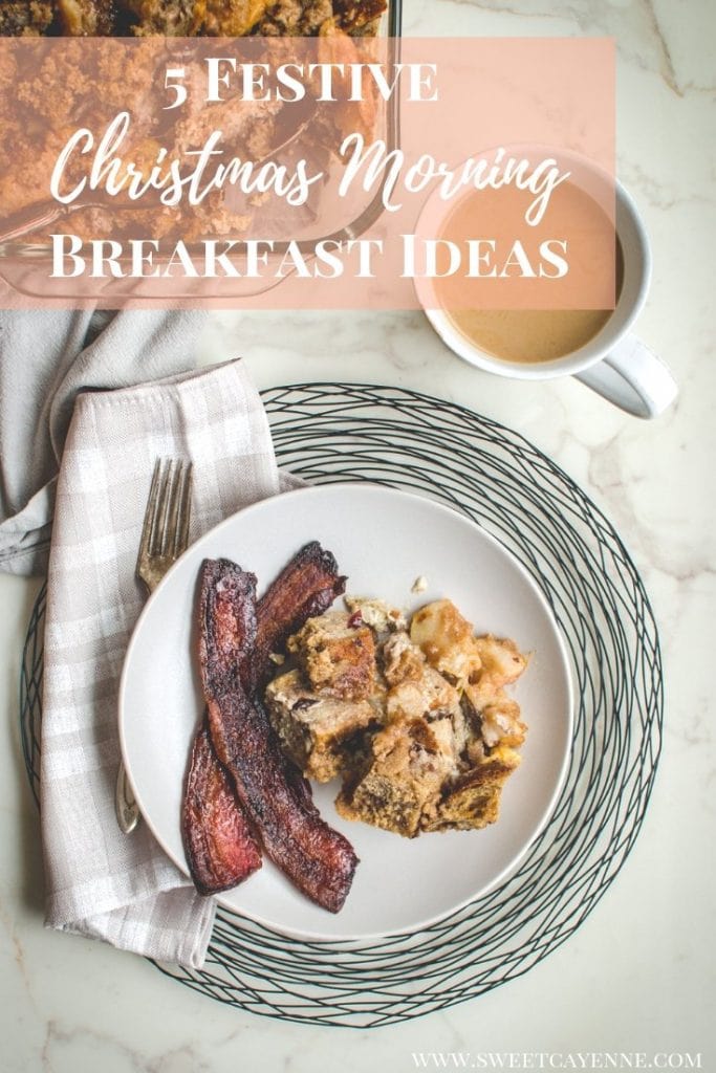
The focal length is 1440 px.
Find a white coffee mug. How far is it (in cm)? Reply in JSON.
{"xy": [615, 337], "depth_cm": 69.1}
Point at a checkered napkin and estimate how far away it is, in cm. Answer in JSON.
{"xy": [101, 632], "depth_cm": 72.5}
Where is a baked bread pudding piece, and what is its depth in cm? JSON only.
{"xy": [402, 716], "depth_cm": 68.6}
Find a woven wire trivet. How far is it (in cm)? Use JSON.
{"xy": [601, 710], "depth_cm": 76.4}
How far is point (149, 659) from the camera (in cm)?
70.2
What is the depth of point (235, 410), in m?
0.729
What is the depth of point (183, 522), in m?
0.724
